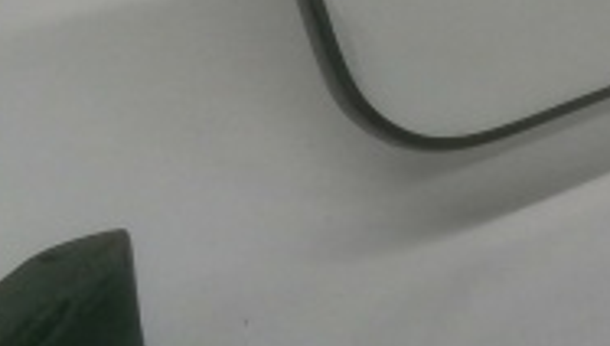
(1) Compare the spot at pixel (363, 223) with the spot at pixel (70, 21): which one is closer to the camera?
Solution: In this photo, of the spot at pixel (363, 223) and the spot at pixel (70, 21), the one closer to the camera is the spot at pixel (363, 223).
(2) What's the camera depth reading for the spot at pixel (44, 243)? Give it in cm.
Solution: The spot at pixel (44, 243) appears at a camera distance of 21.0 centimeters.
(3) How far back from the lens is the spot at pixel (474, 217)? Give it in cm.
Solution: Measured from the camera, the spot at pixel (474, 217) is 20.3 centimeters away.
(4) Does the spot at pixel (24, 44) lie farther from the camera than the spot at pixel (265, 155)? Yes or no?
Solution: Yes
(5) Estimate how far from the lens the spot at pixel (207, 34) is. Give it in cm.
Solution: The camera sees the spot at pixel (207, 34) at a depth of 28.1 centimeters.
(6) Estimate the real-world distance between the spot at pixel (363, 223) and the spot at pixel (474, 217). Give it in cm.
Solution: Between the spot at pixel (363, 223) and the spot at pixel (474, 217), the distance is 3.3 centimeters.
(7) Distance of the spot at pixel (24, 44) relative to the spot at pixel (207, 34)? Give it in cm.
Solution: The segment joining the spot at pixel (207, 34) and the spot at pixel (24, 44) has a length of 6.8 centimeters.
